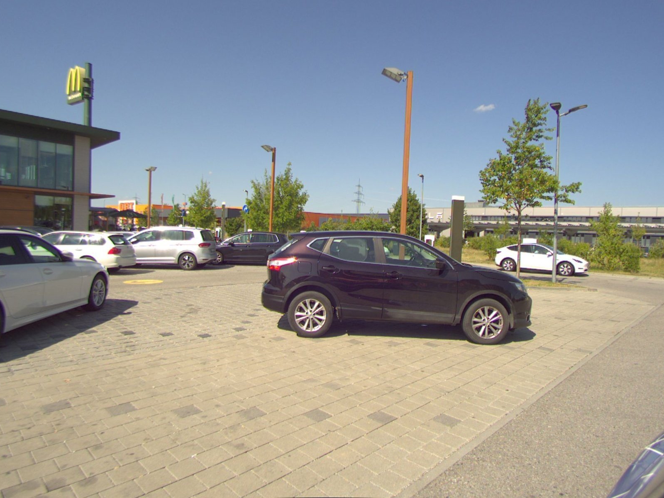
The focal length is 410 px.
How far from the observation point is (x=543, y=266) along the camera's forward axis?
2236 cm

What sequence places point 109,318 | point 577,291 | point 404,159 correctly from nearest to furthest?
point 109,318
point 404,159
point 577,291

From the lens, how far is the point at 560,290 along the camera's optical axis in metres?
13.2

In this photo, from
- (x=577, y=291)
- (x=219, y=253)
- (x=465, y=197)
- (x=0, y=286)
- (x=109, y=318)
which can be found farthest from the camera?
(x=219, y=253)

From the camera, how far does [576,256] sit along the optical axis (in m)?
21.5

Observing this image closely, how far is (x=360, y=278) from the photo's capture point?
608 cm

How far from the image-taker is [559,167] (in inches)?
578

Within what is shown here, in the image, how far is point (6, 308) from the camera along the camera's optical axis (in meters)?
5.05

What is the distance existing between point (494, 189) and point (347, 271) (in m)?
10.0

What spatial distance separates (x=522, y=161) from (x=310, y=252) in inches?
473

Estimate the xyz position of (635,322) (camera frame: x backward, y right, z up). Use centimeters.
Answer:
(-818, 596, -139)

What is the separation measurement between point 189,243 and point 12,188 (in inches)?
911

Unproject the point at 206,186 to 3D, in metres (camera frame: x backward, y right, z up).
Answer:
(-29.99, -9.21, 4.36)

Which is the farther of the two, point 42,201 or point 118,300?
point 42,201

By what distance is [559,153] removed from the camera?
14662mm

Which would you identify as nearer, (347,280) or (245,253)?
(347,280)

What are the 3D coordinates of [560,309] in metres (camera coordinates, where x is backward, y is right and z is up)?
(-9.43, 5.18, -1.32)

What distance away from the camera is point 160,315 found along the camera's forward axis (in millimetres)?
7302

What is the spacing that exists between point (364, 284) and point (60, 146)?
37322 mm

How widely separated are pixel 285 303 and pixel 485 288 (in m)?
2.95

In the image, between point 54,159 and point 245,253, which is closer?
point 245,253

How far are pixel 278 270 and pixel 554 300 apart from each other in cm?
810

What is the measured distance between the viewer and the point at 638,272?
23378 millimetres
